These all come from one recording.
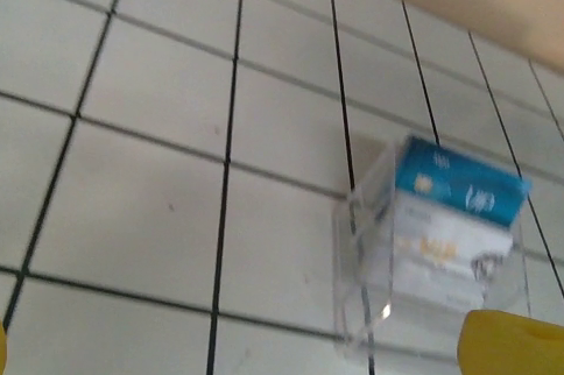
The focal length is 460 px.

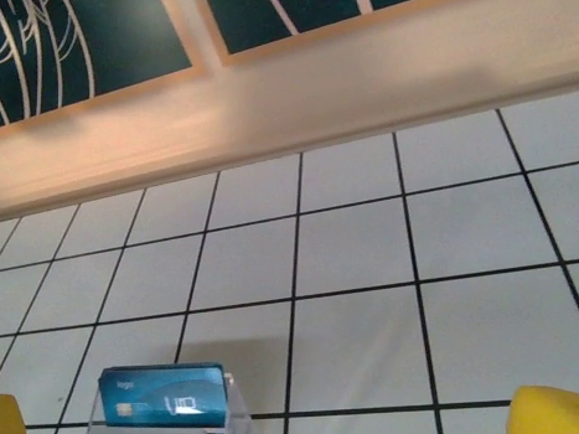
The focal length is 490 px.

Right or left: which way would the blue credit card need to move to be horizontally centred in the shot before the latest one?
Left

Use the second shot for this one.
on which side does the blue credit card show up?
Left

